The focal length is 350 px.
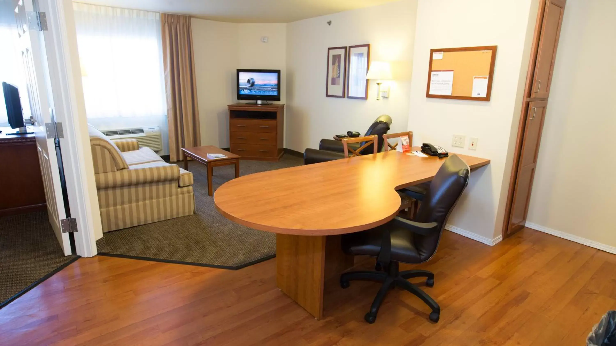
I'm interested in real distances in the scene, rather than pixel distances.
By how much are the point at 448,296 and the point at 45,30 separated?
3187 mm

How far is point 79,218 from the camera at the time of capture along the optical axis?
2.61m

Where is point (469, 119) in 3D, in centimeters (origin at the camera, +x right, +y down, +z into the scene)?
(139, -46, 303)

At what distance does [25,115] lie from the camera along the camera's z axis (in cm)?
402

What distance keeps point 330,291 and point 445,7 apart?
254 centimetres

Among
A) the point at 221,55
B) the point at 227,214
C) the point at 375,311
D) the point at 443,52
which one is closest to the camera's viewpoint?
the point at 227,214

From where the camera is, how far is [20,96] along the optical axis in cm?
383

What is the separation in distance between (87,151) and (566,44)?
13.4 feet

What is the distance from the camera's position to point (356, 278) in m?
2.34

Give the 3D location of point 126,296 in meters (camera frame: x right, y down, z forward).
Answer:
(-1.16, 0.78, 2.23)

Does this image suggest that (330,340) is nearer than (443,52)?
Yes

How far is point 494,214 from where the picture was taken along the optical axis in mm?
3021

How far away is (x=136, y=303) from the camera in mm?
2154

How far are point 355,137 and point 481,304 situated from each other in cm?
250

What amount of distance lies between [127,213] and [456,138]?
10.0ft

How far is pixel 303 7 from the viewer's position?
4738 millimetres

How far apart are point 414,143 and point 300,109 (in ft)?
9.95

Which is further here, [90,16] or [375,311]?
[90,16]

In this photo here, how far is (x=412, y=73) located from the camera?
3.36m

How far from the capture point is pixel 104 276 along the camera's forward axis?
2.45m

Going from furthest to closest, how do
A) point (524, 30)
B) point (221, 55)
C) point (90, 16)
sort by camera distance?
1. point (221, 55)
2. point (90, 16)
3. point (524, 30)

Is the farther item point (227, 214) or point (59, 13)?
point (59, 13)

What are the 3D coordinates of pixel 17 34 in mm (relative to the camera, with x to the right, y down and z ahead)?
(-2574, -1232, 3104)
